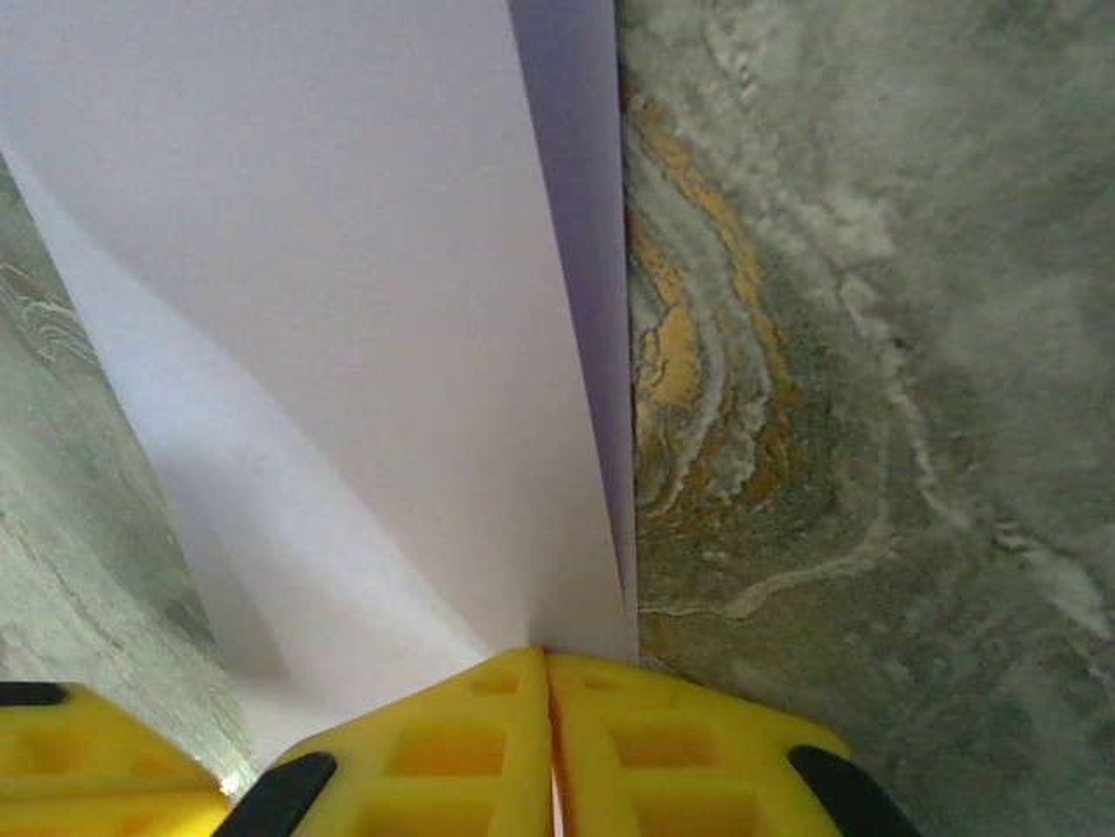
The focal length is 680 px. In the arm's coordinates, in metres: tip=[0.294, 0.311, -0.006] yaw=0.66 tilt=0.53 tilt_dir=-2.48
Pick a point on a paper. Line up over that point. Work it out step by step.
Paper: pixel (351, 314)
Going straight down, the gripper lands at: (567, 677)
Error right in the image ~ -0.027 m
Error up in the image ~ 0.049 m
Image right, in the arm's axes = (cos(yaw), sin(yaw)) = (cos(0.66), sin(0.66)) = (0.790, 0.613)
Image up, in the arm's axes = (-sin(yaw), cos(yaw)) = (-0.613, 0.790)
Move = error right * image right + error up * image up = -0.027 * (0.790, 0.613) + 0.049 * (-0.613, 0.790) = (-0.051, 0.022) m
New position = tip + move = (0.294, 0.311) + (-0.051, 0.022) = (0.243, 0.333) m
Distance to move = sqrt((-0.051)**2 + 0.022**2) = 0.056 m
Lined up to begin with (within 0.02 m)? 0.056 >= 0.02, so no
